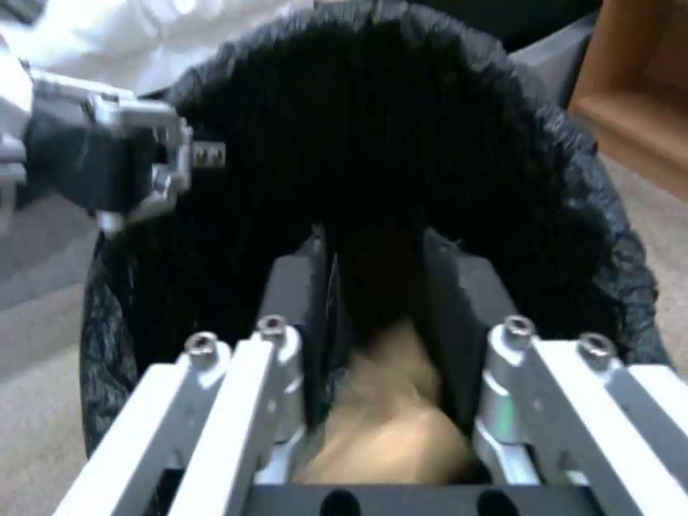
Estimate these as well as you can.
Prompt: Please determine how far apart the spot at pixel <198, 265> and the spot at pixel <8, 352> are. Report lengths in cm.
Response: approximately 57.6 centimeters

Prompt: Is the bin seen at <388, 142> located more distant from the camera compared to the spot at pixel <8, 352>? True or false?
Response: false

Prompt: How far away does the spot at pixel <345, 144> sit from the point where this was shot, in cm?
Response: approximately 26.1 centimeters

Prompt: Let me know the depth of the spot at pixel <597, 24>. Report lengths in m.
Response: approximately 0.806 meters

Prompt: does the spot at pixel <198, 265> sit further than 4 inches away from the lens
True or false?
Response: true

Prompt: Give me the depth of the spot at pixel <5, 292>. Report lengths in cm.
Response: approximately 60.1 centimeters

